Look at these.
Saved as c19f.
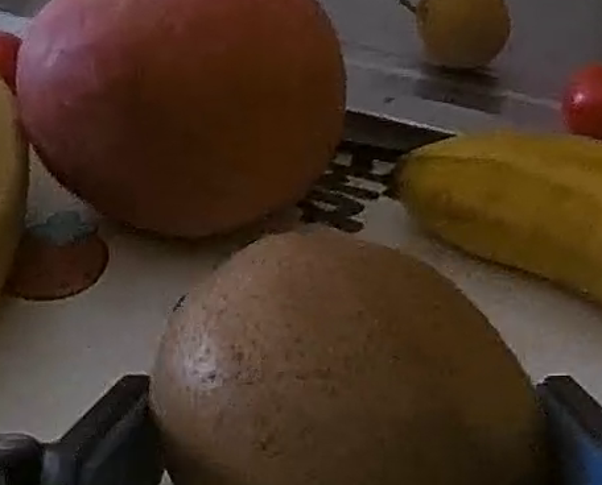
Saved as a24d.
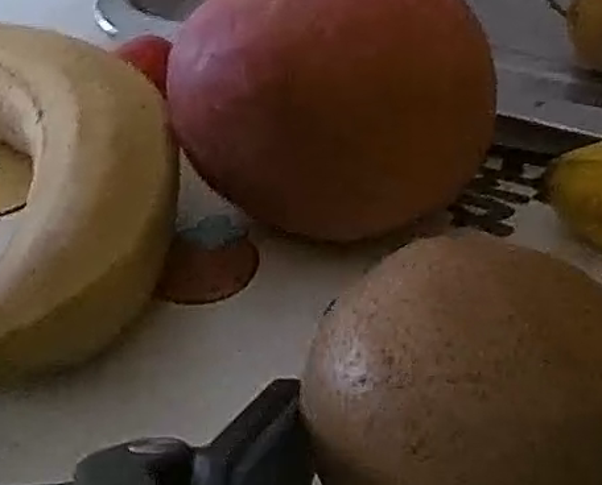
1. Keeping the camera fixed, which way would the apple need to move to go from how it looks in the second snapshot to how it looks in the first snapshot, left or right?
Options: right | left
left
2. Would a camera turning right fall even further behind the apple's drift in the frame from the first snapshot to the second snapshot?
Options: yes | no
no
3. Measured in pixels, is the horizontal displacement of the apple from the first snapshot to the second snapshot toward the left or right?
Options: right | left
right
